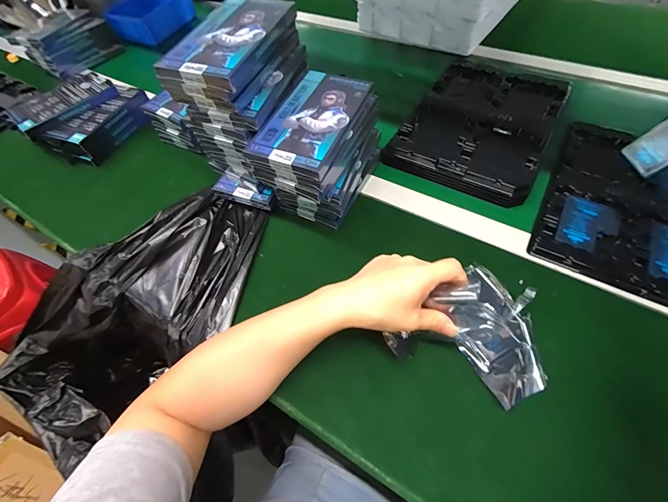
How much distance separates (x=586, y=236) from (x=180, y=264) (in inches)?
21.21

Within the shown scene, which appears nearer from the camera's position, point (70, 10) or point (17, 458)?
point (17, 458)

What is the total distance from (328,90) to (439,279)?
0.28 m

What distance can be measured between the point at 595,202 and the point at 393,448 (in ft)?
1.38

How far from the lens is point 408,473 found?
297 mm

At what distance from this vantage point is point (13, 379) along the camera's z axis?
0.60 metres

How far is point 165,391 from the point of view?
301mm

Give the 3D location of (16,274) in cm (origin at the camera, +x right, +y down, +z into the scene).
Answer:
(-84.0, 6.2, 83.6)

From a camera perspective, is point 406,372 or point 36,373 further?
point 36,373

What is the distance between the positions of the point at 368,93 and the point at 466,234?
9.01 inches

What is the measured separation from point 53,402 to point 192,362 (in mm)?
521

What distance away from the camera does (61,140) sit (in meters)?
0.55

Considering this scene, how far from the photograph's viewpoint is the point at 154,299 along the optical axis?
41.3cm

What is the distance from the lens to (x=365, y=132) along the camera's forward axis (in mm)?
420

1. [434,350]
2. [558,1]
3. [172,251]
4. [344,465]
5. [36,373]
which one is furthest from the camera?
[558,1]

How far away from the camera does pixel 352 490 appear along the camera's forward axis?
1.627 feet

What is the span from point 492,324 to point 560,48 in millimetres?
844

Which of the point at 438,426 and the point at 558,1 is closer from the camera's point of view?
the point at 438,426

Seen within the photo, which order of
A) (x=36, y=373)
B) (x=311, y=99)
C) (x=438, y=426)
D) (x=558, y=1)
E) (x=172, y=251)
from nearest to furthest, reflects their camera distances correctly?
(x=438, y=426), (x=311, y=99), (x=172, y=251), (x=36, y=373), (x=558, y=1)

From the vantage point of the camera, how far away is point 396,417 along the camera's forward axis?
322 millimetres

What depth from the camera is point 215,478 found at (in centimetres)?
40.4

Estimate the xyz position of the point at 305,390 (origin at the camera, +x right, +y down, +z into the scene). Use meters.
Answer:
(-0.031, 0.148, 0.336)

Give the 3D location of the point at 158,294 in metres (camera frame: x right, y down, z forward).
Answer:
(-0.231, 0.057, 0.415)
